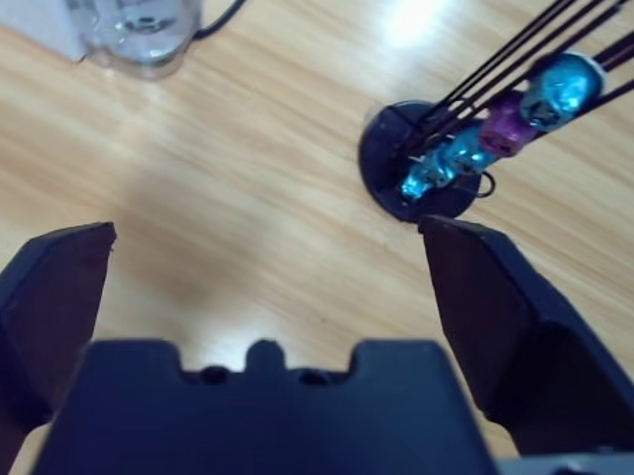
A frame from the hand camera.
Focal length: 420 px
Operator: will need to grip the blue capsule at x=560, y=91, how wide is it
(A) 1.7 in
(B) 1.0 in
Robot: B
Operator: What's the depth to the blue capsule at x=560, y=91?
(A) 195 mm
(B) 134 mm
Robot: A
